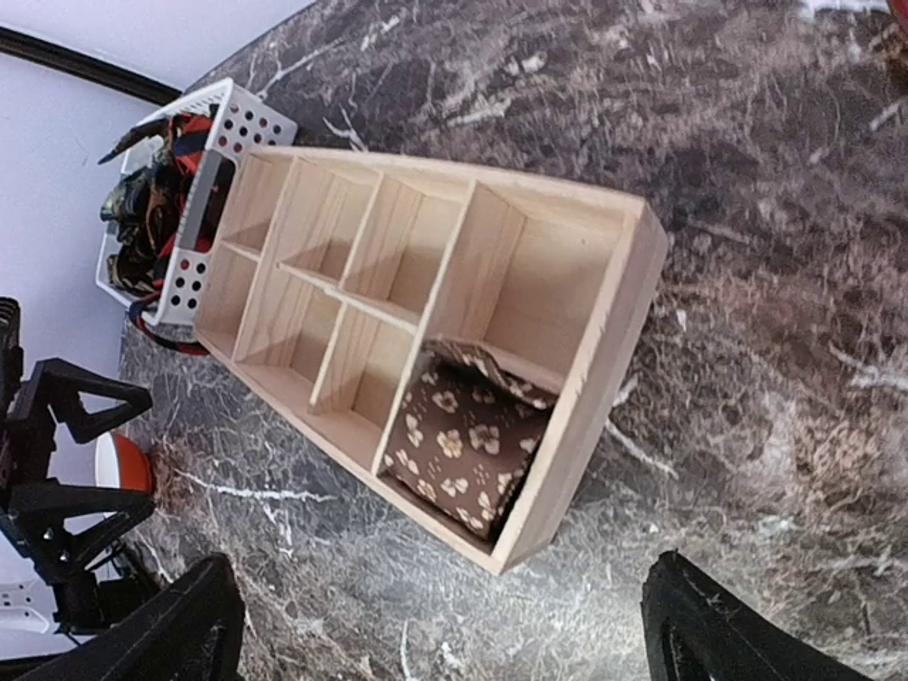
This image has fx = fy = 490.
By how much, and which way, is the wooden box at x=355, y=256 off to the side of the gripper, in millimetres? About 49 mm to the left, I think.
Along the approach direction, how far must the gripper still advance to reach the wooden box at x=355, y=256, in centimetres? The wooden box at x=355, y=256: 20.1 cm.
